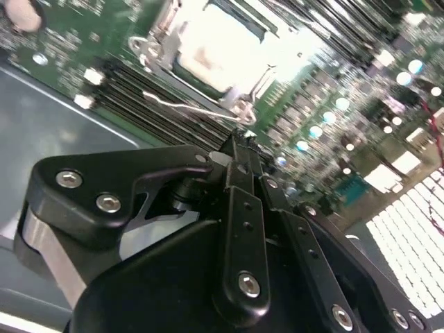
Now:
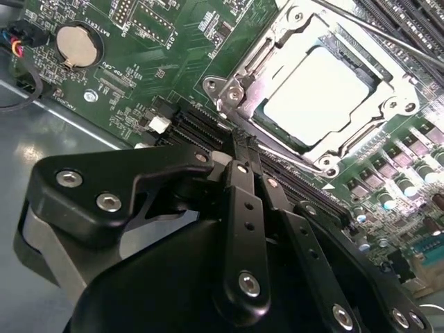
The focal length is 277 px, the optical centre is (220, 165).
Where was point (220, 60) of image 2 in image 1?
[140, 23]
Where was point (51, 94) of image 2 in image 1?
[6, 58]
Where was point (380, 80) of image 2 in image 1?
[267, 30]
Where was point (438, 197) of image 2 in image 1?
[344, 139]
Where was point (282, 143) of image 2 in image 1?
[201, 93]
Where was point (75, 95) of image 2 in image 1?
[27, 58]
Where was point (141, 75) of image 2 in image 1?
[80, 39]
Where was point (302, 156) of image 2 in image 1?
[219, 104]
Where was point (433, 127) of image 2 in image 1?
[321, 71]
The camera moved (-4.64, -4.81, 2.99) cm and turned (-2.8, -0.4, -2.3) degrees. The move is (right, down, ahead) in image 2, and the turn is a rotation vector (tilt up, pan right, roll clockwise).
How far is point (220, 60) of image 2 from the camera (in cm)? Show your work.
Match in image 1: (140, 23)
Lens distortion: small
Corrected for the turn = (140, 23) rotated by (2.8, 0.4, 2.3) degrees = (146, 3)
Disparity in x = 146 - 220 = -74 px
Pixels from centre = 146 - 220 = -74 px
Depth = (focal length * move right - pixels from centre * move ahead) / disparity = (277 * (-4.64) - (-74) * 2.99) / (-74) = (-1285.28 - (-221.26)) / (-74) = -1064.02 / (-74) = 14.4 cm
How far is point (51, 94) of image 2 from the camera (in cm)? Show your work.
Match in image 1: (6, 58)
Lens distortion: small
Corrected for the turn = (6, 58) rotated by (2.8, 0.4, 2.3) degrees = (9, 34)
Disparity in y = 34 - 94 = -60 px
Pixels from centre = 34 - 165 = -131 px
Depth = (focal length * move down - pixels from centre * move ahead) / disparity = (277 * (-4.81) - (-131) * 2.99) / (-60) = (-1332.37 - (-391.69)) / (-60) = -940.68 / (-60) = 15.7 cm
